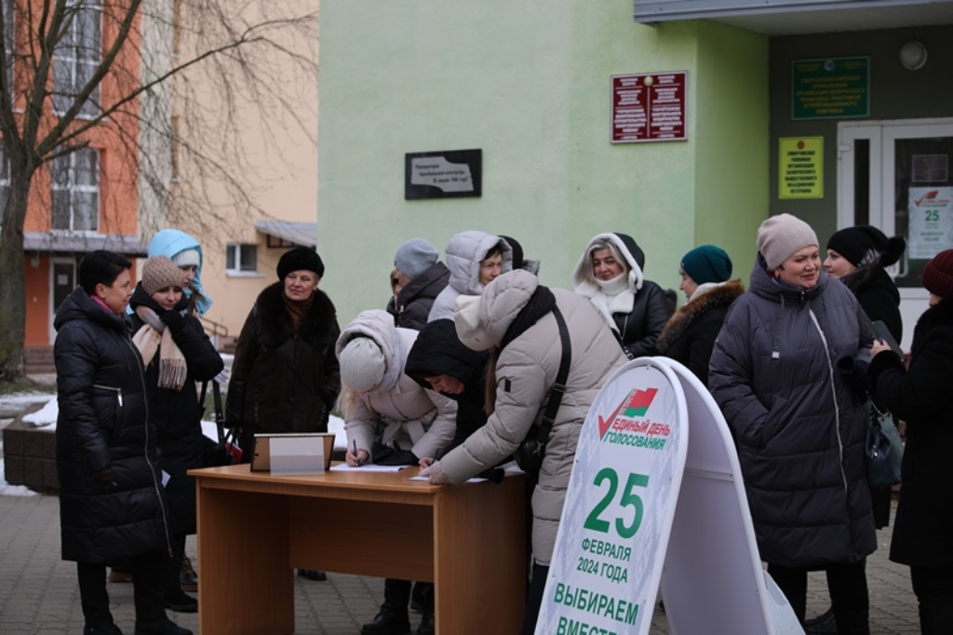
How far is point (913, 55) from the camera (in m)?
10.906
